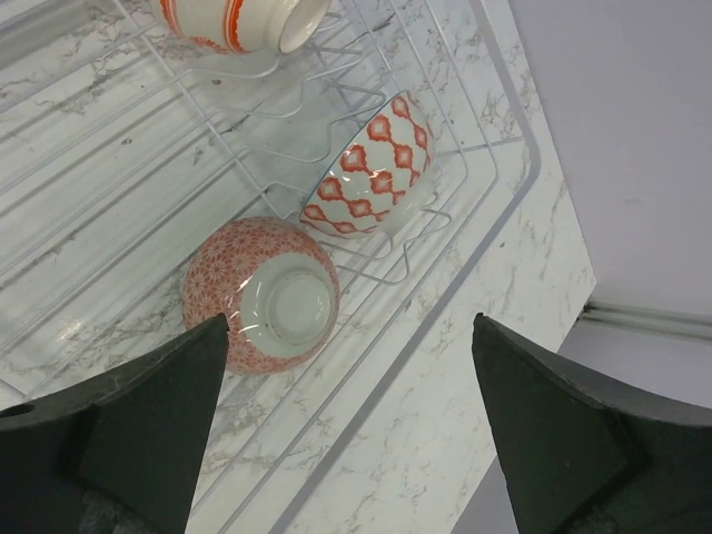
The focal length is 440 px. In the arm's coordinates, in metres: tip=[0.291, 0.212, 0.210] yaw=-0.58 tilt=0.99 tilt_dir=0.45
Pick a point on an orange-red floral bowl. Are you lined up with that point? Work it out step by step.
Orange-red floral bowl: pixel (265, 298)
Going straight down, the gripper lands at: (197, 289)
Offset right in the image ~ 0.031 m
Offset up in the image ~ -0.006 m
Image right, in the arm's axes = (cos(yaw), sin(yaw)) = (cos(-0.58), sin(-0.58)) = (0.836, -0.548)
Image up, in the arm's axes = (-sin(yaw), cos(yaw)) = (0.548, 0.836)
Move = offset right * image right + offset up * image up = 0.031 * (0.836, -0.548) + (-0.006) * (0.548, 0.836) = (0.023, -0.022) m
New position = tip + move = (0.291, 0.212) + (0.023, -0.022) = (0.314, 0.190) m
Length of the move = sqrt(0.023**2 + (-0.022)**2) = 0.032 m
Lined up (within 0.02 m)? 0.032 >= 0.02, so no
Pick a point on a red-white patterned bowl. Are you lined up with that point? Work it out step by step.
Red-white patterned bowl: pixel (373, 167)
Going straight down, the gripper lands at: (197, 289)
Offset right in the image ~ 0.081 m
Offset up in the image ~ 0.072 m
Image right, in the arm's axes = (cos(yaw), sin(yaw)) = (cos(-0.58), sin(-0.58)) = (0.836, -0.548)
Image up, in the arm's axes = (-sin(yaw), cos(yaw)) = (0.548, 0.836)
Move = offset right * image right + offset up * image up = 0.081 * (0.836, -0.548) + 0.072 * (0.548, 0.836) = (0.107, 0.016) m
New position = tip + move = (0.291, 0.212) + (0.107, 0.016) = (0.398, 0.228) m
Length of the move = sqrt(0.107**2 + 0.016**2) = 0.108 m
Lined up (within 0.02 m)? 0.108 >= 0.02, so no
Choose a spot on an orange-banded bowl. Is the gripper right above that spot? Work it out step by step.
Orange-banded bowl: pixel (238, 23)
Going straight down, the gripper lands at: (197, 289)
Offset right in the image ~ 0.008 m
Offset up in the image ~ 0.144 m
Image right, in the arm's axes = (cos(yaw), sin(yaw)) = (cos(-0.58), sin(-0.58)) = (0.836, -0.548)
Image up, in the arm's axes = (-sin(yaw), cos(yaw)) = (0.548, 0.836)
Move = offset right * image right + offset up * image up = 0.008 * (0.836, -0.548) + 0.144 * (0.548, 0.836) = (0.086, 0.116) m
New position = tip + move = (0.291, 0.212) + (0.086, 0.116) = (0.377, 0.328) m
Length of the move = sqrt(0.086**2 + 0.116**2) = 0.144 m
Lined up (within 0.02 m)? 0.144 >= 0.02, so no
